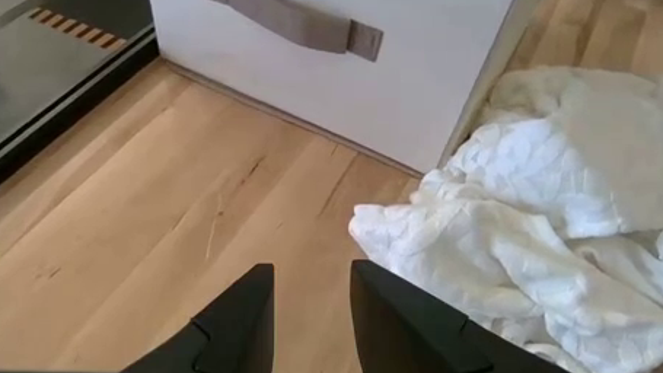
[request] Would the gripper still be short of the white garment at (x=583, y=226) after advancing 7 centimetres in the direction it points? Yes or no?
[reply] Yes.
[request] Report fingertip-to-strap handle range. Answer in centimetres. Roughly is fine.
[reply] The strap handle is 26 centimetres away.
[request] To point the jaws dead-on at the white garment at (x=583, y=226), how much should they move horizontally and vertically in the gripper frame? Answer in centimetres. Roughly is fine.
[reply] Go 17 centimetres right and 5 centimetres down.
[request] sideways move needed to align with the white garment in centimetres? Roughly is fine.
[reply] 17 centimetres right.
